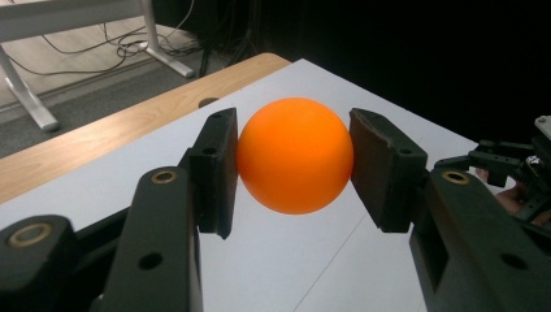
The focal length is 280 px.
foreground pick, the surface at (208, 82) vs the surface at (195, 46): surface at (208, 82)
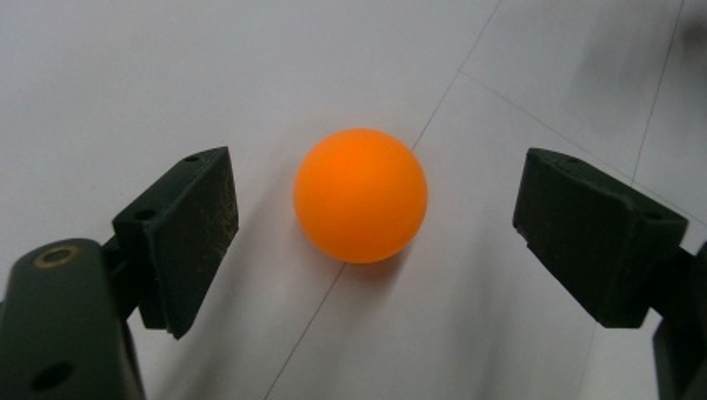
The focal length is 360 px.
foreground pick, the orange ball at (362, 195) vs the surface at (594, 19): orange ball at (362, 195)
